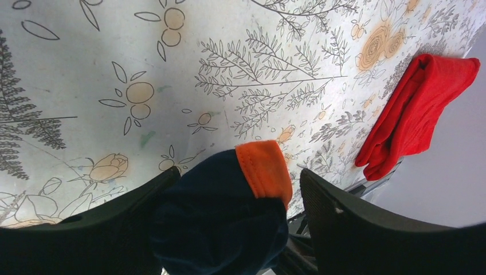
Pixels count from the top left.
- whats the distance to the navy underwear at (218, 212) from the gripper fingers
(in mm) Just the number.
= 46
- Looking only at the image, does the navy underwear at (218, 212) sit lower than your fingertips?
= yes
